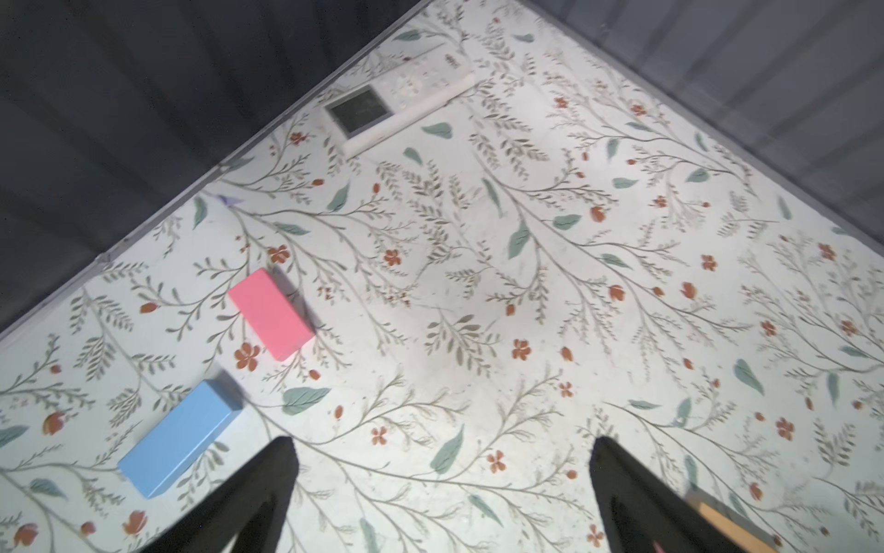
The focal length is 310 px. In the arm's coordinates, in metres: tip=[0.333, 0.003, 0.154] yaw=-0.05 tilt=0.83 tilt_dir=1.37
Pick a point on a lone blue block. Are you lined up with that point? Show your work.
Lone blue block: pixel (182, 438)
Where the gripper would land if lowered straight down: (410, 419)
Gap right in the image ≈ -0.142 m
Gap up in the image ≈ -0.007 m
Image right, in the arm's axes = (cos(yaw), sin(yaw)) = (cos(-0.05), sin(-0.05)) = (0.999, -0.050)
Image up, in the arm's axes = (-sin(yaw), cos(yaw)) = (0.050, 0.999)
Move = gap right × image right + gap up × image up = -0.142 × (0.999, -0.050) + (-0.007) × (0.050, 0.999) = (-0.142, 0.000) m
Goal = tip + move = (0.333, 0.003) + (-0.142, 0.000) = (0.191, 0.003) m
Distance to move = √((-0.142)² + 0.000²) = 0.142 m
Lined up (within 0.02 m)? 0.142 ≥ 0.02, so no
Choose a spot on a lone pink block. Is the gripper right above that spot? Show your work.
Lone pink block: pixel (270, 313)
Where the gripper would land if lowered straight down: (410, 419)
Gap right in the image ≈ -0.103 m
Gap up in the image ≈ 0.068 m
Image right, in the arm's axes = (cos(yaw), sin(yaw)) = (cos(-0.05), sin(-0.05)) = (0.999, -0.050)
Image up, in the arm's axes = (-sin(yaw), cos(yaw)) = (0.050, 0.999)
Move = gap right × image right + gap up × image up = -0.103 × (0.999, -0.050) + 0.068 × (0.050, 0.999) = (-0.099, 0.073) m
Goal = tip + move = (0.333, 0.003) + (-0.099, 0.073) = (0.234, 0.076) m
Distance to move = √((-0.099)² + 0.073²) = 0.123 m
Lined up (within 0.02 m)? 0.123 ≥ 0.02, so no
